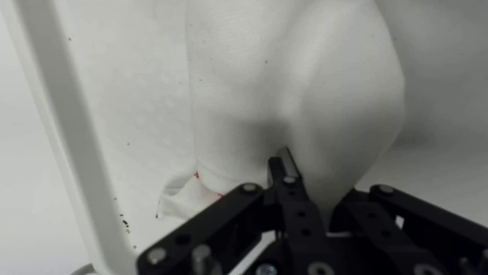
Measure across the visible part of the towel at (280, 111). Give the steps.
Physical size ≈ 12.0 cm
Edges: (192, 111), (404, 111)
Size in pixels = 404 − 192 = 212 px
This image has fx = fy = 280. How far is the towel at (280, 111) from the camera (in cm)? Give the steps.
Distance from the camera = focal length × physical size / size in pixels = 280 × 12.0 / 212 = 15.8 cm
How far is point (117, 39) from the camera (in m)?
0.188
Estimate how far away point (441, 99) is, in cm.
16.5
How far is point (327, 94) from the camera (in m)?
0.135
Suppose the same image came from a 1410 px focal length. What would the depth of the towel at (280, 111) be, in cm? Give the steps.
Distance from the camera = focal length × physical size / size in pixels = 1410 × 12.0 / 212 = 79.8 cm
